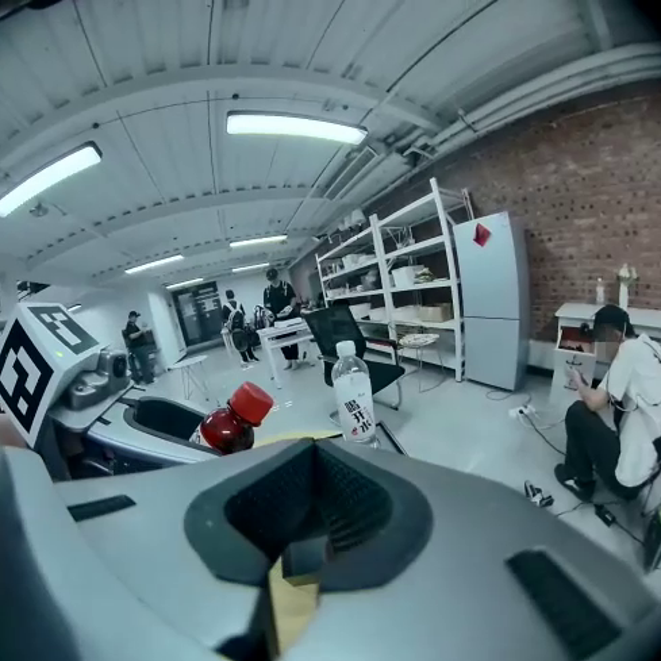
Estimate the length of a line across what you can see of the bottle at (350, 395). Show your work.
Physical size ≈ 5.9 cm
Opposite edges: (337, 398), (371, 391)
Apparent size = √((371 − 337)² + (398 − 391)²) = 35 px
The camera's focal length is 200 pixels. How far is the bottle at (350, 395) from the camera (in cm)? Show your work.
Distance = focal length × physical size / apparent size = 200 × 5.9 / 35 = 33.7 cm
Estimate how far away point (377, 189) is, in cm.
272.3
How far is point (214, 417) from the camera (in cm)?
14.3
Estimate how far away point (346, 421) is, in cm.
33.8
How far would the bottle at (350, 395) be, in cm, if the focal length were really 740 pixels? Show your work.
Distance = focal length × physical size / apparent size = 740 × 5.9 / 35 = 124.7 cm
